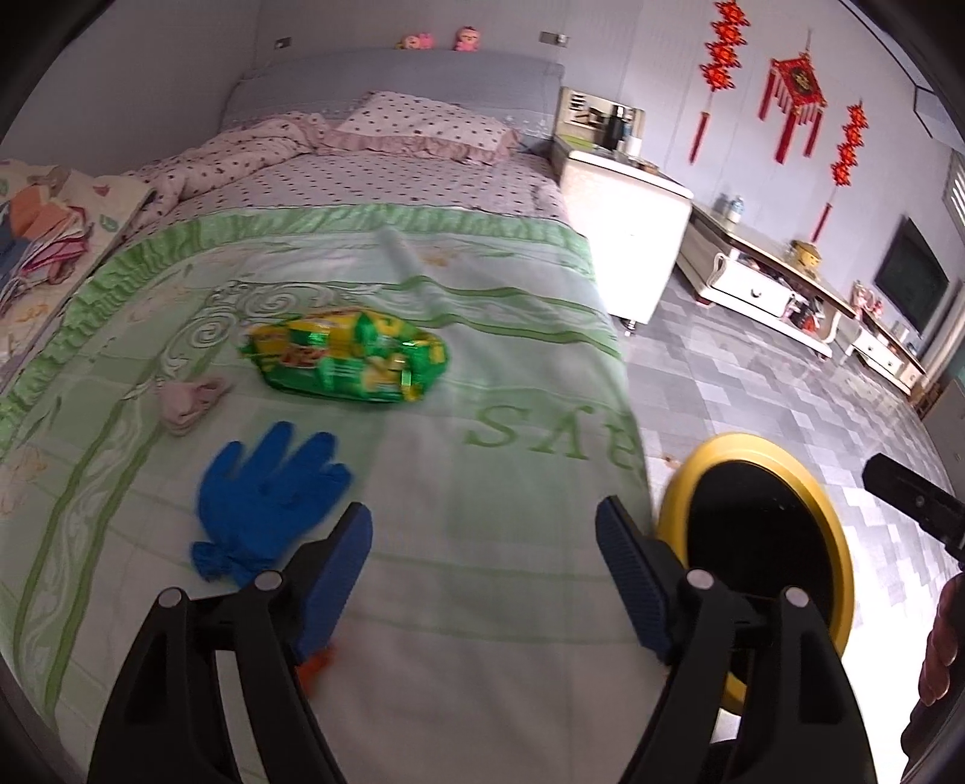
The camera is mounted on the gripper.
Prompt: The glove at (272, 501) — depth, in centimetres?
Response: About 23 centimetres.

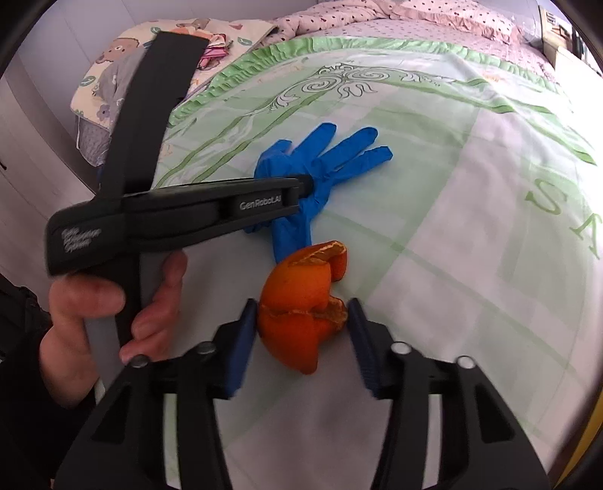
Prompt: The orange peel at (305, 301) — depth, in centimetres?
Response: About 10 centimetres.

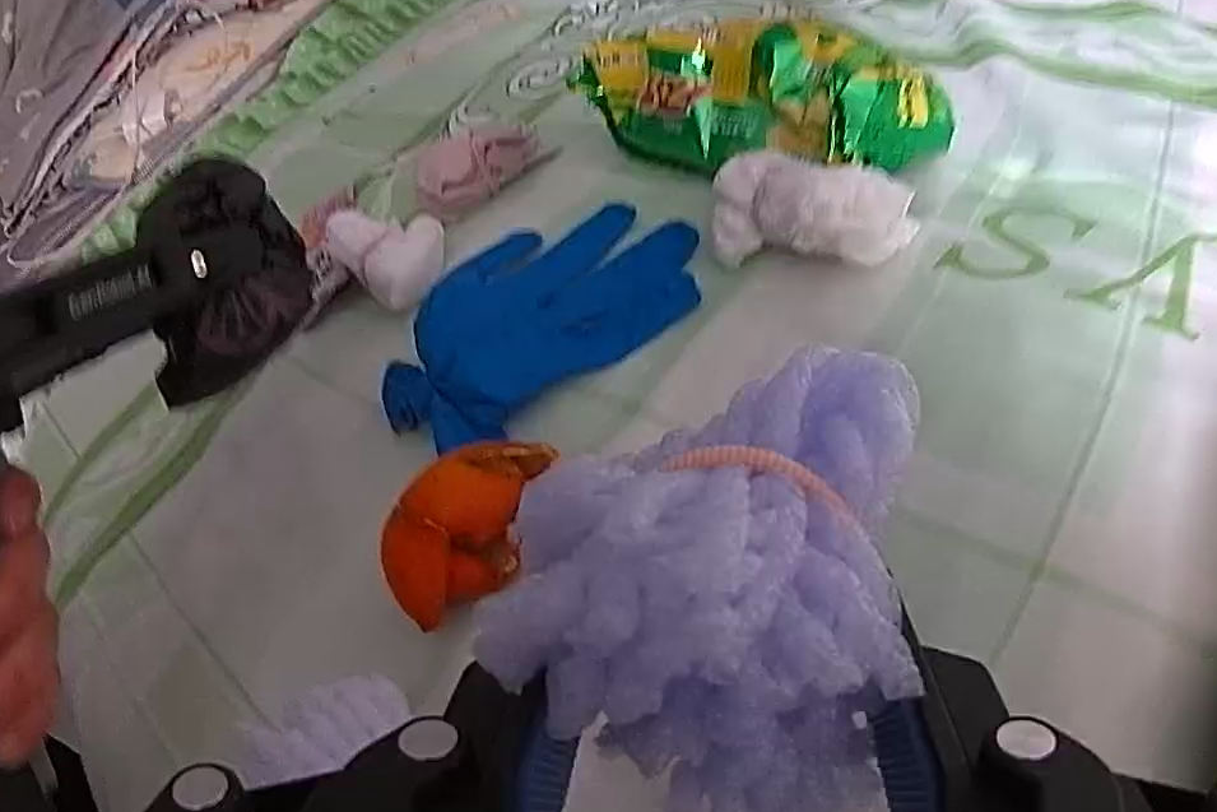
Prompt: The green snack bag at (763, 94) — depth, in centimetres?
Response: About 33 centimetres.

